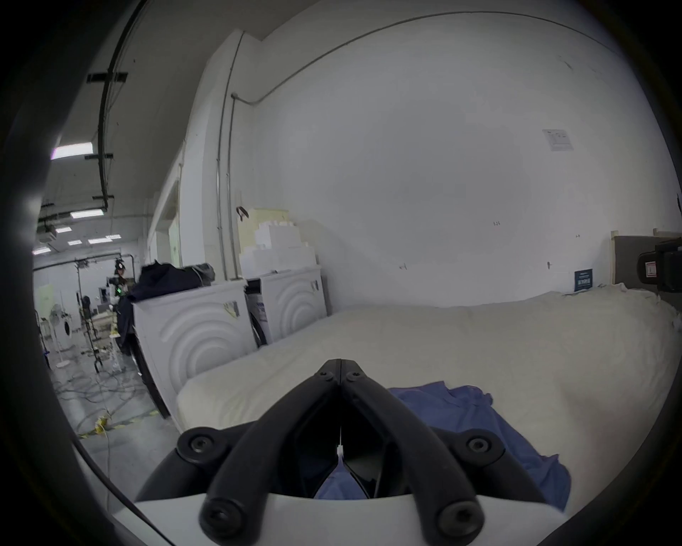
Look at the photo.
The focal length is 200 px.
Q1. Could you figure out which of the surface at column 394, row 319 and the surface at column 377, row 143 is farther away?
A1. the surface at column 377, row 143

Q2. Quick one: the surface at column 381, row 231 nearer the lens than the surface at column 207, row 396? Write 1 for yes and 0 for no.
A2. 0

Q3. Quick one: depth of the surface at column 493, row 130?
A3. 32.3 inches

